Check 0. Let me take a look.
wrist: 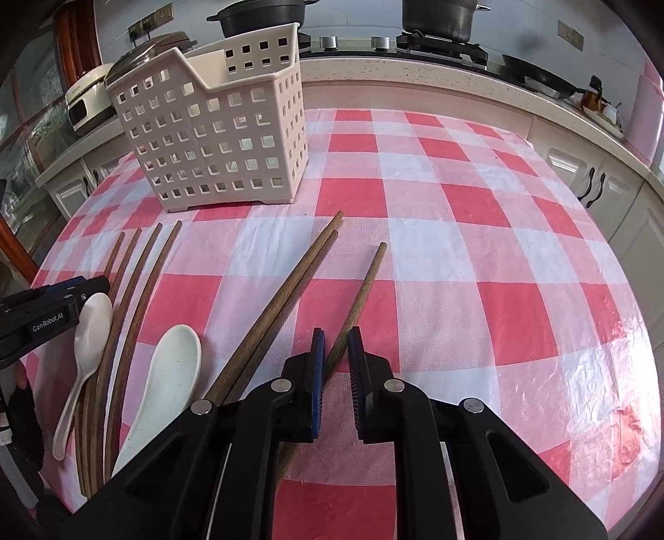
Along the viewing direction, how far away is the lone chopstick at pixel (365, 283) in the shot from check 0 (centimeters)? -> 15.4 cm
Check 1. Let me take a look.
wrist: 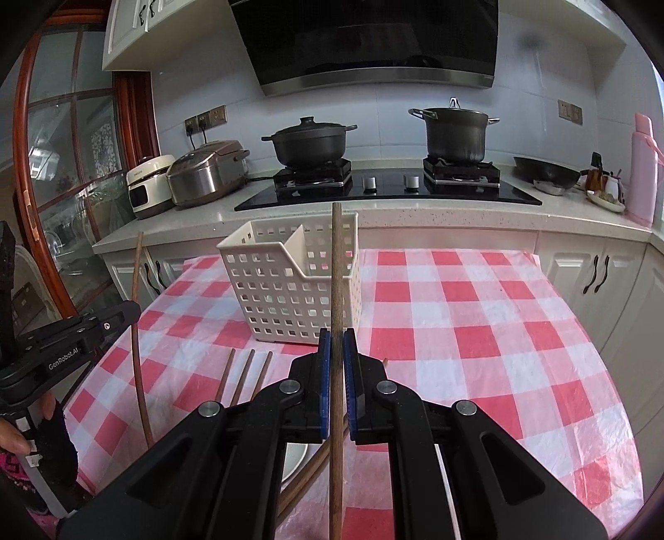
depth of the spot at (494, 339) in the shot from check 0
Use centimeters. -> 12.6 cm
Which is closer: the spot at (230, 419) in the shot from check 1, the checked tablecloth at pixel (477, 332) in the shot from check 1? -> the spot at (230, 419) in the shot from check 1
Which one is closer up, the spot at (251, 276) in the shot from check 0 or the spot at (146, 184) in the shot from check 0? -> the spot at (251, 276) in the shot from check 0
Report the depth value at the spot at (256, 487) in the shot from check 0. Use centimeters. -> 4.0 cm
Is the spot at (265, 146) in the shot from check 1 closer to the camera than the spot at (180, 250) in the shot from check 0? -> nope
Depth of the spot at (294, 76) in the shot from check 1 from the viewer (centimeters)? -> 75.1 cm
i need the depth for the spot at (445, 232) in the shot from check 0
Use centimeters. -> 17.9 cm
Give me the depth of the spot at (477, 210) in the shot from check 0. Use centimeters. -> 19.6 cm
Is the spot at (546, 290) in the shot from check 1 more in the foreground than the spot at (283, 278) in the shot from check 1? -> nope
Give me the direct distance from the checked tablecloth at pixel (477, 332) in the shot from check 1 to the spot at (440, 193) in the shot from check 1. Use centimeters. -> 37.6 cm
